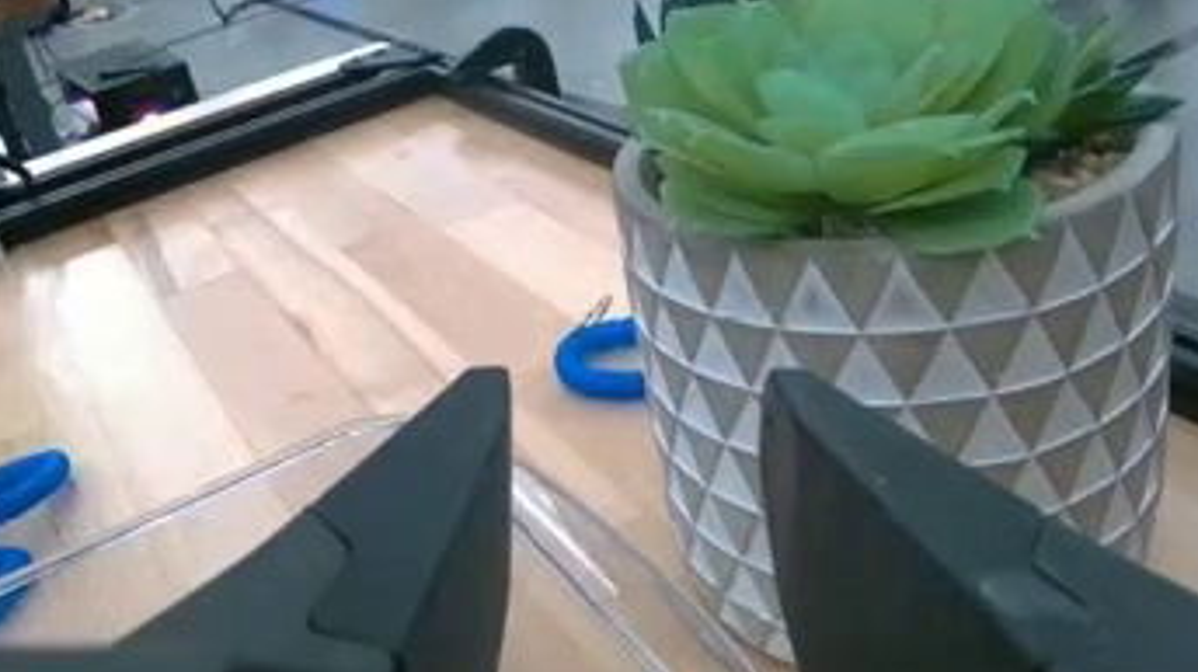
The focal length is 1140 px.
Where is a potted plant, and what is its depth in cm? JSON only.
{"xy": [896, 168], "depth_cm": 21.0}
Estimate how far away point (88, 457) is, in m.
0.459
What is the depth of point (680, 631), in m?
0.309
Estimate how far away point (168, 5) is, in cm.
397.5
